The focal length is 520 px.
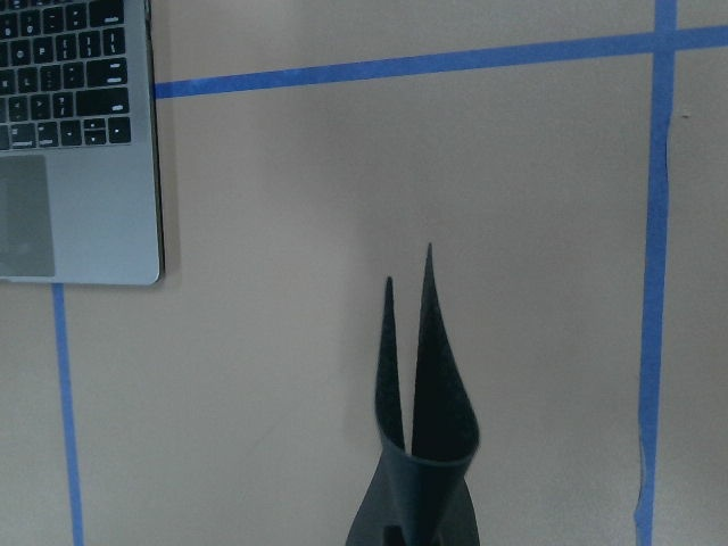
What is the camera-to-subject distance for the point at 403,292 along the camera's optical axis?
1.035 feet

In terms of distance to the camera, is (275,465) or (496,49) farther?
(275,465)

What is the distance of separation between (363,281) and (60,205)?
0.22 m

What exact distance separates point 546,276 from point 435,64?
135mm

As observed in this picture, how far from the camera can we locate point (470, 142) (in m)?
0.29

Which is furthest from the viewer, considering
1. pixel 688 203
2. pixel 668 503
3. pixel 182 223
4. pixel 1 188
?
pixel 1 188

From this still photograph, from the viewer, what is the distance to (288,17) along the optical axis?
1.030ft

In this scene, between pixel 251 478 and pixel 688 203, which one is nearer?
pixel 688 203

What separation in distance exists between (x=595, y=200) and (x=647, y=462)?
149 millimetres

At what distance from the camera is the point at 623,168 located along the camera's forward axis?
27.7cm

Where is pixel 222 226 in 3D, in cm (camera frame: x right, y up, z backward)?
(-9.2, 2.9, -34.1)

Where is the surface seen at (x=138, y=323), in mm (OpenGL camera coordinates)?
(-158, -37, -367)

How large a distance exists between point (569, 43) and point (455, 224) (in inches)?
4.40

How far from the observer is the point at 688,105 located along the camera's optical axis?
26.6 centimetres

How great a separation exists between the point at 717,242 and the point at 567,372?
10.2 cm

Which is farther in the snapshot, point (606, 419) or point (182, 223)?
point (182, 223)

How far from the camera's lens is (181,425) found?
36.8cm

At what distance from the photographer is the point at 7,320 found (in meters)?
0.40

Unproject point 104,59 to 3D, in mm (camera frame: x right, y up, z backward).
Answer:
(-169, 137, -340)

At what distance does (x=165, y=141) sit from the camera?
13.60 inches

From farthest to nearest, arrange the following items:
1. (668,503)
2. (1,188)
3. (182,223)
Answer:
(1,188)
(182,223)
(668,503)

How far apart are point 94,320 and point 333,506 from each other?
213 millimetres

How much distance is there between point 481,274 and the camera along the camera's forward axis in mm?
302
